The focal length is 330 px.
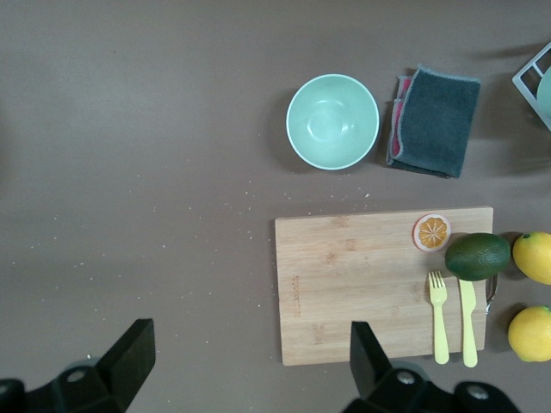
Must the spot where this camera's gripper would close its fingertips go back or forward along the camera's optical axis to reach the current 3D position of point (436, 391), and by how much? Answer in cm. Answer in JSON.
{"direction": "back", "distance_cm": 5.9}

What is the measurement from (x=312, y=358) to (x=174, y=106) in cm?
43.5

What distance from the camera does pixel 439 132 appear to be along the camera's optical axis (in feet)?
1.529

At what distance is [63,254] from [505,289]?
27.35 inches

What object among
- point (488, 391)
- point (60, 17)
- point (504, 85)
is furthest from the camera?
point (504, 85)

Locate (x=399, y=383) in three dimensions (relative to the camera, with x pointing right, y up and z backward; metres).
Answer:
(0.037, -0.054, -0.101)

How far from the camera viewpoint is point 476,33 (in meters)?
0.466

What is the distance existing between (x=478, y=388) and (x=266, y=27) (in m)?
0.473

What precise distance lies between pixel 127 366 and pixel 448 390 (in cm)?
60.9

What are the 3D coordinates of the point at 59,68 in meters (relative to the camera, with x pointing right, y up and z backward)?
(-0.300, 0.192, -0.454)

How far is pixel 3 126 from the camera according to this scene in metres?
0.464

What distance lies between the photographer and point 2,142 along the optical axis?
46.8cm

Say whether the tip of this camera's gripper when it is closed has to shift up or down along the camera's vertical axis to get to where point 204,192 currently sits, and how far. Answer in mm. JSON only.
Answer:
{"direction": "up", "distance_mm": 83}

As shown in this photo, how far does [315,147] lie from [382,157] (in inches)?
4.14

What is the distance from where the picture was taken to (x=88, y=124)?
0.468 m

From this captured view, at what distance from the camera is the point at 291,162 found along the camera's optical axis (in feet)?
1.597

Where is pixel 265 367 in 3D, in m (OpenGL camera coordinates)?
(-0.020, -0.261, -0.541)

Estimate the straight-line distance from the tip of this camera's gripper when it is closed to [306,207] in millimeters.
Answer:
344

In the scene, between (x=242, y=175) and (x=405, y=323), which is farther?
(x=405, y=323)

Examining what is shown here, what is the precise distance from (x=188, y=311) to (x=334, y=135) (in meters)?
0.347

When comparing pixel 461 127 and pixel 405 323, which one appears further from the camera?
pixel 405 323

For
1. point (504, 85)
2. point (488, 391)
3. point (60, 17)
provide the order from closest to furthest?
point (488, 391) < point (60, 17) < point (504, 85)

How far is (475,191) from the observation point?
1.650 feet

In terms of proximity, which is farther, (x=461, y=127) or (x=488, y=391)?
(x=461, y=127)

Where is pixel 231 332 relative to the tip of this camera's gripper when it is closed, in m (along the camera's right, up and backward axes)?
(-0.063, -0.139, -0.365)

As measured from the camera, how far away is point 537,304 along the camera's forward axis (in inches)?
21.18

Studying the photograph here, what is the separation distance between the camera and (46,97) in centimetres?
46.0
